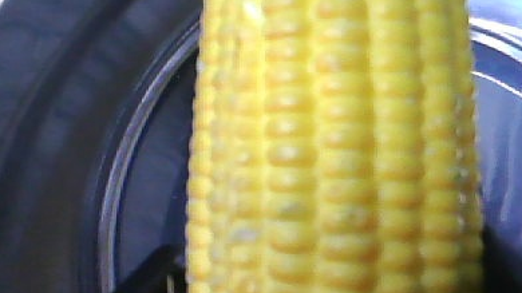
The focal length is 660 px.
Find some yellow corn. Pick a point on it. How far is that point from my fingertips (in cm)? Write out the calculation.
Where the fingertips would meet: at (332, 291), depth ≈ 11.7 cm
Yellow corn: at (335, 111), depth ≈ 8.8 cm
Forward = object depth − fingertip depth = 8.8 − 11.7 = -2.9 cm
Right of the fingertips ≈ 0.0 cm
Down from the fingertips ≈ -3.2 cm
Distance = √(forward² + right² + down²) = √((-2.9)² + 0.0² + (-3.2)²) = 4.3 cm
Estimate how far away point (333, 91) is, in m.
0.089
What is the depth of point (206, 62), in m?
0.101
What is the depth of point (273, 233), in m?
0.088
